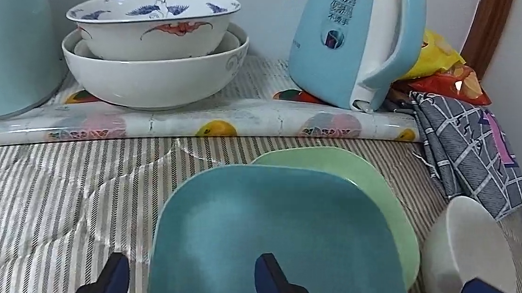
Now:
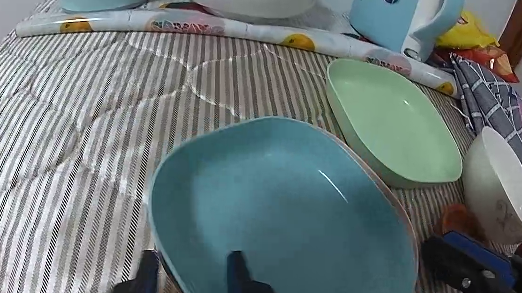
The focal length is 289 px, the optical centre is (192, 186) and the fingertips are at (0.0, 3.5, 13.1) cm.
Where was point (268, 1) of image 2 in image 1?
[171, 90]
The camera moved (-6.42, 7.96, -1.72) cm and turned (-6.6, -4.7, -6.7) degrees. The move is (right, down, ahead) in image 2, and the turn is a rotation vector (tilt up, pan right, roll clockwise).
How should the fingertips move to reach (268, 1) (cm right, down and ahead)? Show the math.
In image 1: (171, 90)
Lens distortion: too large to triangulate
Depth ≈ 24.0 cm
Right of the camera ≈ 7.7 cm
Down from the camera ≈ -18.7 cm
From the fingertips = (right, down, depth) − fingertips = (7.7, -18.7, 24.0) − (0.0, 3.5, 13.1) = (7.7, -22.2, 10.9) cm
Between the fingers? no
